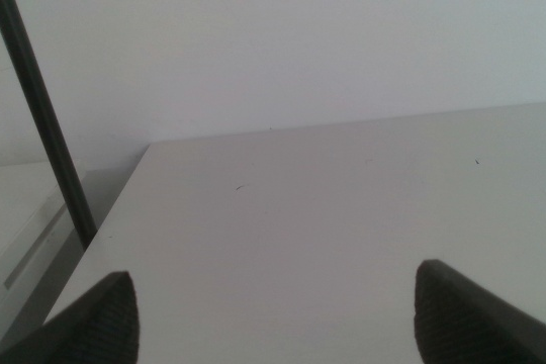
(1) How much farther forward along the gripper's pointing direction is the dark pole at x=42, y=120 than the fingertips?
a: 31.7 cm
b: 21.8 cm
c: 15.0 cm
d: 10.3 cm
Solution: a
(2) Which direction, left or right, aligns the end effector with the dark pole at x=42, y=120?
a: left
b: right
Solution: a
